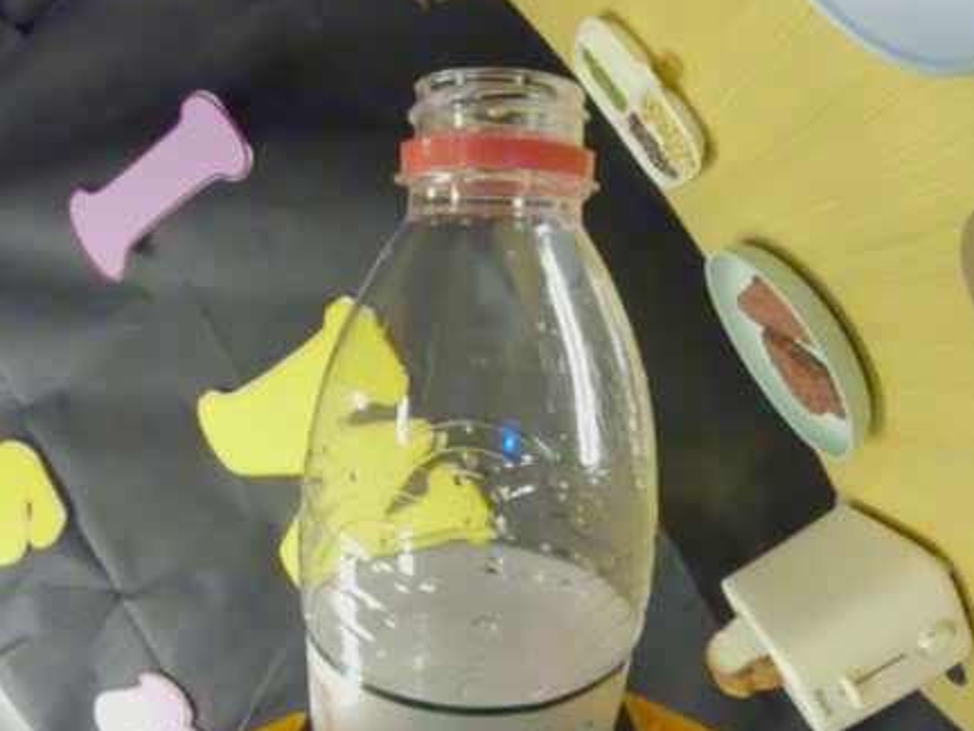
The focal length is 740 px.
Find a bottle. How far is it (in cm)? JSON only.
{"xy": [476, 481], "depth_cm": 9.5}
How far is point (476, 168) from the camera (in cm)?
9.5
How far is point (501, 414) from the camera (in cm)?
9.5
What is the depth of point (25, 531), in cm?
107.2
